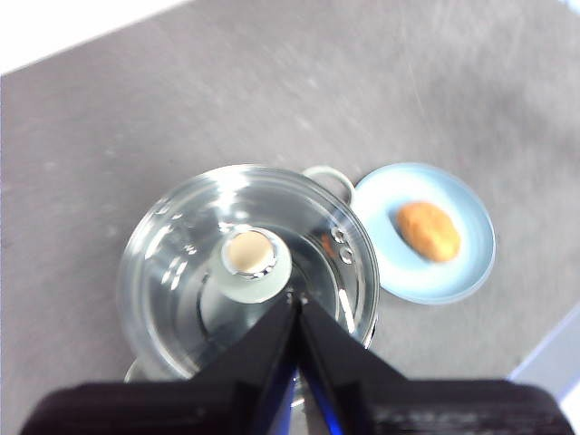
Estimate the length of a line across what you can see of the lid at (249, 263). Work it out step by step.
Actual size ≈ 24.6 cm
Endpoints: (117, 288), (369, 242)
Size in the image = sqrt((369 - 117)^2 + (288 - 242)^2) = 256 px
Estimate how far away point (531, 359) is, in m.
0.514
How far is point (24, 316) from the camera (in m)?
0.497
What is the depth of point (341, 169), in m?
0.618
